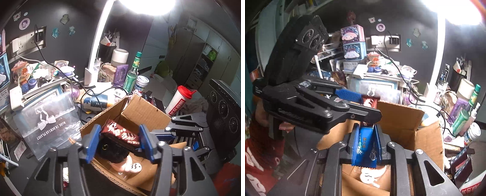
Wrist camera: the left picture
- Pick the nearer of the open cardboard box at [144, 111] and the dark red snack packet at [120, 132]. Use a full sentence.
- Measured from the camera, the closer of the open cardboard box at [144, 111] and the dark red snack packet at [120, 132] is the dark red snack packet.
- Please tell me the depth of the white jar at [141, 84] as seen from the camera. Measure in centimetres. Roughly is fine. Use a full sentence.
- The z-distance from the camera to the white jar at [141, 84] is 52 centimetres.
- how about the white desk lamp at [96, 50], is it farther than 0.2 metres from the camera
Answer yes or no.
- yes
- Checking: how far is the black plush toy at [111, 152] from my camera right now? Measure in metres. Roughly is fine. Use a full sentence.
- From the lens, the black plush toy at [111, 152] is about 0.22 metres away.
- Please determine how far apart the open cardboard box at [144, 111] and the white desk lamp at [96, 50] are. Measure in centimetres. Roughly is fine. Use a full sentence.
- Measured in 3D, the distance from the open cardboard box at [144, 111] to the white desk lamp at [96, 50] is 29 centimetres.
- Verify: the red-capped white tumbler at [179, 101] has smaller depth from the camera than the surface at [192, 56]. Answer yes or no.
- yes
